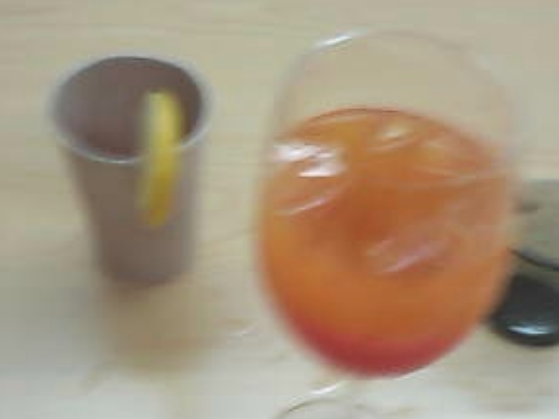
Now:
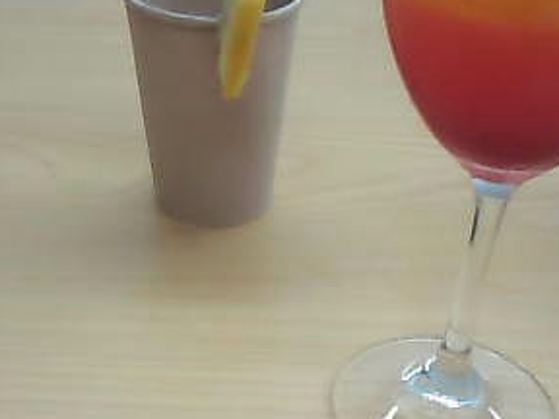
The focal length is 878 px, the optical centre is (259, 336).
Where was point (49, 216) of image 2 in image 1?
[7, 282]
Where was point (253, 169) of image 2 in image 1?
[181, 242]
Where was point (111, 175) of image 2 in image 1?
[57, 227]
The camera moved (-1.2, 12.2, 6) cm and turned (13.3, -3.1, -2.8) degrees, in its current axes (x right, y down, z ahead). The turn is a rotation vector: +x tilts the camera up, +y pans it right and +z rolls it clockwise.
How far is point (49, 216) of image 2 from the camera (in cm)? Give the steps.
Match in image 1: (7, 282)
Lens distortion: small
Corrected for the turn = (7, 282) rotated by (-13.3, 3.1, 2.8) degrees = (53, 475)
Parallax in y = 475 - 216 = 259 px
Pixels from centre = 475 - 336 = 139 px
Depth = (focal length * move down - pixels from centre * move ahead) / parallax = (878 * 12.2 - 139 * 6) / 259 = (10711.6 - 834) / 259 = 9877.6 / 259 = 38.1 cm
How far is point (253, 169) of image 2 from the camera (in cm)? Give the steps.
Match in image 1: (181, 242)
Lens distortion: small
Corrected for the turn = (181, 242) rotated by (-13.3, 3.1, 2.8) degrees = (228, 444)
Parallax in y = 444 - 169 = 275 px
Pixels from centre = 444 - 336 = 108 px
Depth = (focal length * move down - pixels from centre * move ahead) / parallax = (878 * 12.2 - 108 * 6) / 275 = (10711.6 - 648) / 275 = 10063.6 / 275 = 36.6 cm
